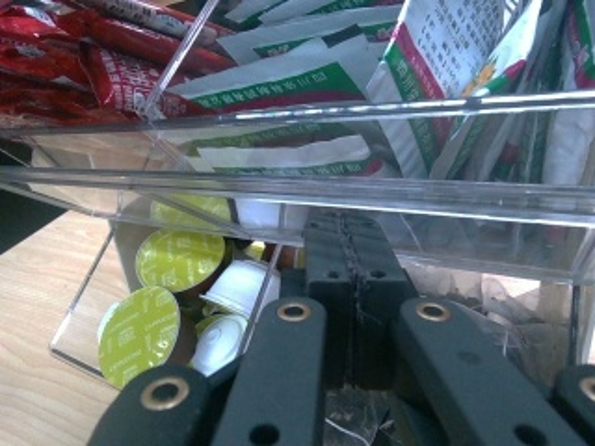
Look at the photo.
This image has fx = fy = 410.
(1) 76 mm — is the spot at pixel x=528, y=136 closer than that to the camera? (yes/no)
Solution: no
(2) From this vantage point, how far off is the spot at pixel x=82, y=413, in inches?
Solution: 11.6
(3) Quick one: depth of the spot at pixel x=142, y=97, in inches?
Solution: 5.3
